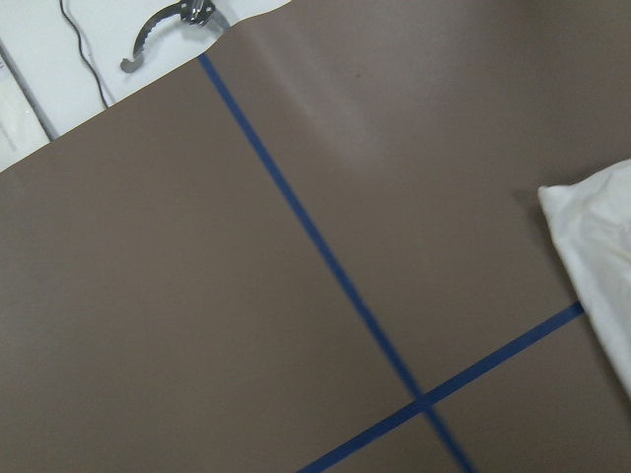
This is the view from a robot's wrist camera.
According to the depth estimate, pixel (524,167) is 14.7 inches from the camera.
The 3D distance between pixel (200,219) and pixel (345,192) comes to 5.1 inches.
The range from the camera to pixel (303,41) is 16.7 inches.
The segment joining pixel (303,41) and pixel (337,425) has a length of 13.2 inches.
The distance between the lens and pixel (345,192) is 15.4 inches.
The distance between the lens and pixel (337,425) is 13.9 inches.
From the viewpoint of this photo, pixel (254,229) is 15.5 inches away.
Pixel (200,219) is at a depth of 15.8 inches.
